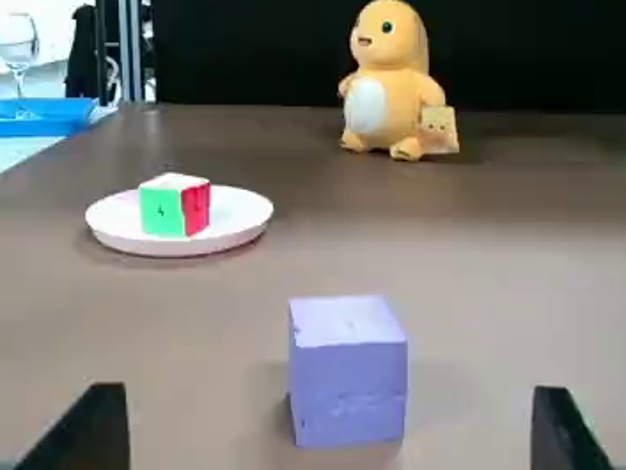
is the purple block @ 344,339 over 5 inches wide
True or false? False
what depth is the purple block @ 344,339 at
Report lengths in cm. 36.3
